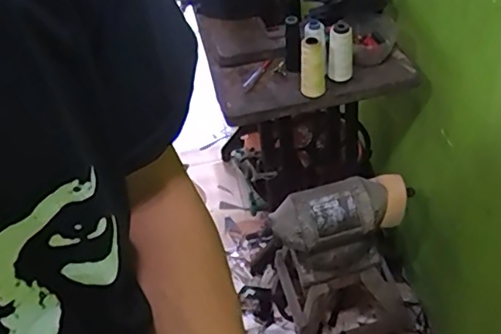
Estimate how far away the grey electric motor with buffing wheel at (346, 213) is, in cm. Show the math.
Edges: (271, 230), (407, 193)
Actual size: about 29.9 cm
Size in pixels = sqrt((407 - 271)^2 + (230 - 193)^2) = 141 px
Focal length: about 540 px
Distance = focal length * actual size / size in pixels = 540 * 29.9 / 141 = 114.5 cm
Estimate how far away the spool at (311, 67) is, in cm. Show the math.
Edges: (313, 37), (313, 98)
Actual size: about 11.5 cm
Size in pixels = 98 - 37 = 61 px
Distance = focal length * actual size / size in pixels = 540 * 11.5 / 61 = 101.8 cm
